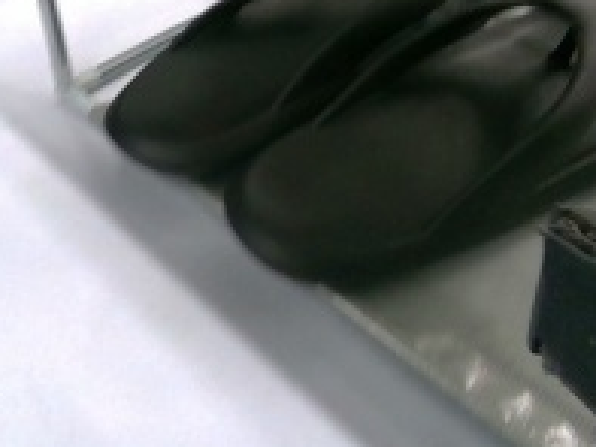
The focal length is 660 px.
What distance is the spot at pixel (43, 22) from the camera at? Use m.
0.352 meters

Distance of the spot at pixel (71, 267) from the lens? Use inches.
12.0 inches

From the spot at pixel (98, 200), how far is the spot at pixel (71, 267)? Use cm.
4.4 centimeters

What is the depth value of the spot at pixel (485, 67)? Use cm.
36.3 centimeters

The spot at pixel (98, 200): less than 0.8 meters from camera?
yes

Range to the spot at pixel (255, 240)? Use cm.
28.9 centimeters

